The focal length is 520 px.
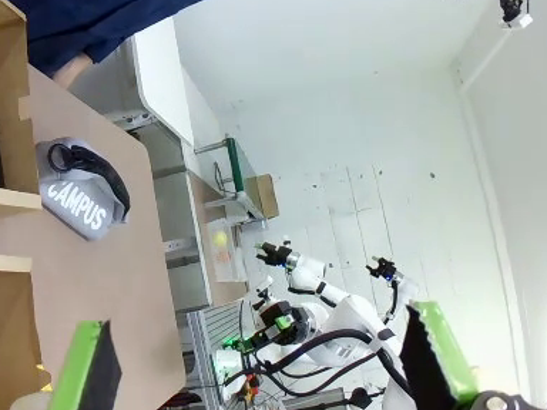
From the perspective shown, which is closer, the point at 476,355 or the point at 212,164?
the point at 212,164

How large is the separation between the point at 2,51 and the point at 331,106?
10.950 feet

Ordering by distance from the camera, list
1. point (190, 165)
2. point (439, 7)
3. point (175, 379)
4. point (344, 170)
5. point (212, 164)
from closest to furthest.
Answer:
point (175, 379), point (190, 165), point (212, 164), point (439, 7), point (344, 170)

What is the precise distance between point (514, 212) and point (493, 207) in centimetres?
30.5

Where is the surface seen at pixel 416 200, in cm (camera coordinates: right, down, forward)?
(98.7, -3.1, 346.9)

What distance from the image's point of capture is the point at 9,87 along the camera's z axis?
1.765 feet

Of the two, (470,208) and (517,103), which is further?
(470,208)

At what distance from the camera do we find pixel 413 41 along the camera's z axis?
11.168 feet

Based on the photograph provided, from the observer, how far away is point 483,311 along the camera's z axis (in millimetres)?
3229

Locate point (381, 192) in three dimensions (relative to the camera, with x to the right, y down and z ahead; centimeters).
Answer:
(74.1, -8.1, 350.5)

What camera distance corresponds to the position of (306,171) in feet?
11.829

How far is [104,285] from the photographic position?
82.2 centimetres

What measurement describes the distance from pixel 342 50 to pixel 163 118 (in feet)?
7.127

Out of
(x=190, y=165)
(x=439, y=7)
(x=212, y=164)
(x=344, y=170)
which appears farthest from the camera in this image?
(x=344, y=170)

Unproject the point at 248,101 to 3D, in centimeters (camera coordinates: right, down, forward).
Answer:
(-18.3, -77.7, 383.2)

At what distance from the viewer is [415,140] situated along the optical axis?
3.606m

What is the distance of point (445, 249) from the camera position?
336.1 cm

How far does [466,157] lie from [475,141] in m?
0.143

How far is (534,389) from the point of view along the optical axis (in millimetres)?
2905

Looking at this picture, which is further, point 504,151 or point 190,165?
point 504,151

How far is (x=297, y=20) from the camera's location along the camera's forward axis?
119.21 inches

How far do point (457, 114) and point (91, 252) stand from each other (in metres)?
3.386

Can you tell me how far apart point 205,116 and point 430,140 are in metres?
1.860
